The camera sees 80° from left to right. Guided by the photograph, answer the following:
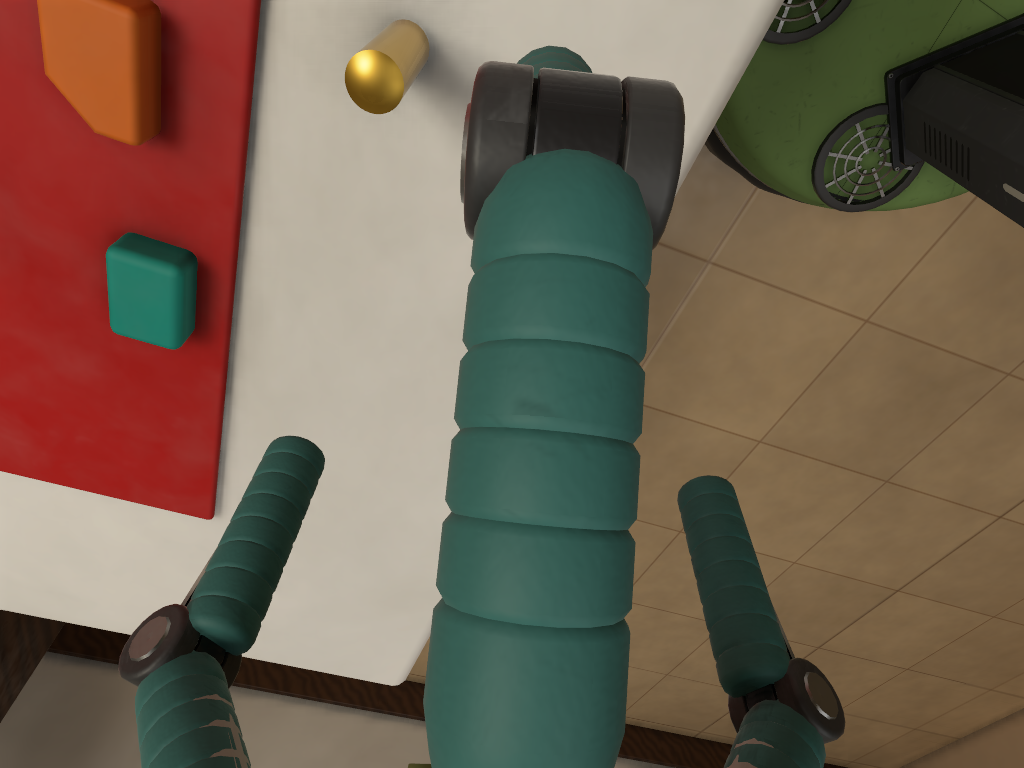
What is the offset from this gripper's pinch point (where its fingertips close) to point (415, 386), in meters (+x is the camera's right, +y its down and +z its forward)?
(-0.066, 0.003, 0.276)

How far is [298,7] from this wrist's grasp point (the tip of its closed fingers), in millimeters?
239

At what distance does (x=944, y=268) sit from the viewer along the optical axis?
112.5cm

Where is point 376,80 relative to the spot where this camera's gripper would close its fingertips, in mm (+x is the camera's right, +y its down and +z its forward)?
(-50, -110, 91)

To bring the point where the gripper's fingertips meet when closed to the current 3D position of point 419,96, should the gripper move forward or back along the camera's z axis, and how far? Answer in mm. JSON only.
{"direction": "forward", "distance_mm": 162}

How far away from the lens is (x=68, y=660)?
1915mm

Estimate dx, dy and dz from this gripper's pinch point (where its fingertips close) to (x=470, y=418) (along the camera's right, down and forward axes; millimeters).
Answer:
(-3, 3, -89)

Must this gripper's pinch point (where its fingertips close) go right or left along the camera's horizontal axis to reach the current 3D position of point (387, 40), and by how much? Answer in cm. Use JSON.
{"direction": "left", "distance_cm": 4.9}

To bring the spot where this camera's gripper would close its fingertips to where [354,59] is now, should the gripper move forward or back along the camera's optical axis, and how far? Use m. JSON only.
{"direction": "forward", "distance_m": 0.089}

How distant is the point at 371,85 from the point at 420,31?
0.07 metres

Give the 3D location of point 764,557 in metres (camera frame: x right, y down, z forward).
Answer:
(0.705, 0.484, 1.690)

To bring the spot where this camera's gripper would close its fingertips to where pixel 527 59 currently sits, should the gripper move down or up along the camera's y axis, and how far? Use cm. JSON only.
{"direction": "up", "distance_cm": 4.5}

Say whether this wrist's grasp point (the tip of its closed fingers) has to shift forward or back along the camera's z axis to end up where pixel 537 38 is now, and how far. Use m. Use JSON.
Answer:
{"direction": "forward", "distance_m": 0.145}

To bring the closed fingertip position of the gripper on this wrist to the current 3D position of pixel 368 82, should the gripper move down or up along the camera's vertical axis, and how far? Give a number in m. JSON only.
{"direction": "up", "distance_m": 0.109}

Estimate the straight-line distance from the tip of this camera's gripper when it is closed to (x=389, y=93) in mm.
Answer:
151

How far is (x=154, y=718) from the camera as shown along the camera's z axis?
94mm

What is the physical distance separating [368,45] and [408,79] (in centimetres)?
1.8

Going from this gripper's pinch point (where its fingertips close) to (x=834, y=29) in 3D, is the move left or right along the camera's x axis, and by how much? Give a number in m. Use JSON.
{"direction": "right", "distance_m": 0.364}

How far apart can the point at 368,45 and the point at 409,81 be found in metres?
0.02

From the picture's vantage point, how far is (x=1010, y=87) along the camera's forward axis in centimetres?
59.2
